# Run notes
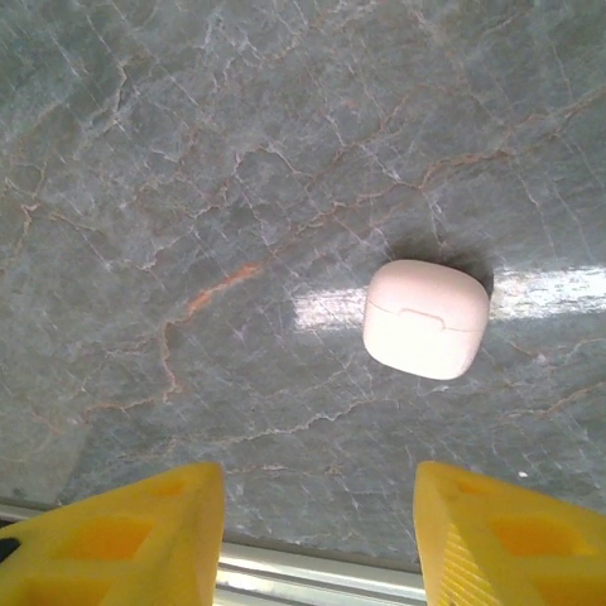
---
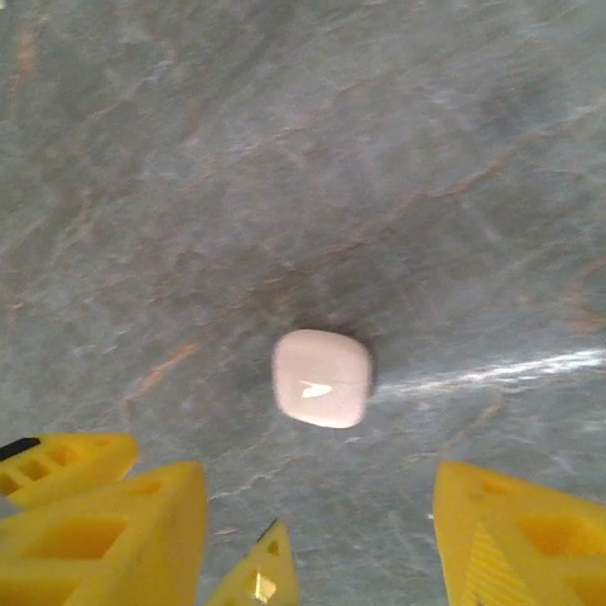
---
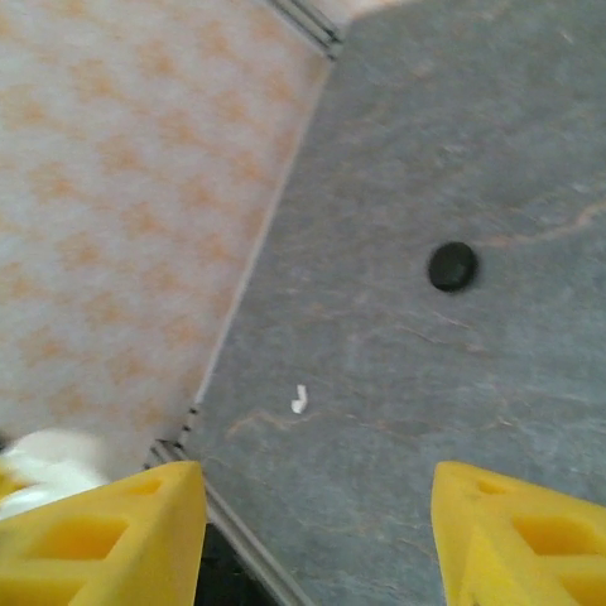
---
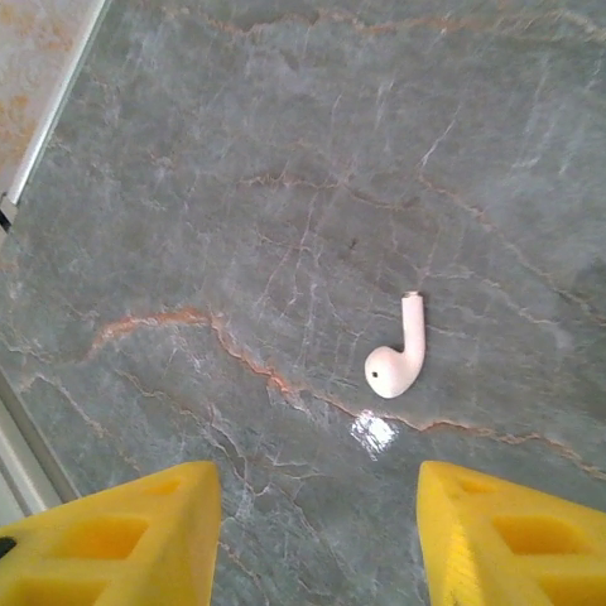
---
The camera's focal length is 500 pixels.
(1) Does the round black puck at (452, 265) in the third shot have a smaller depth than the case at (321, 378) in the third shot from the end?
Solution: no
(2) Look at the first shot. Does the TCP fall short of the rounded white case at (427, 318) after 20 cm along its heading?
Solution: no
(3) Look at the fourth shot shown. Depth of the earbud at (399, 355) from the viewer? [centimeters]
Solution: about 15.3 cm
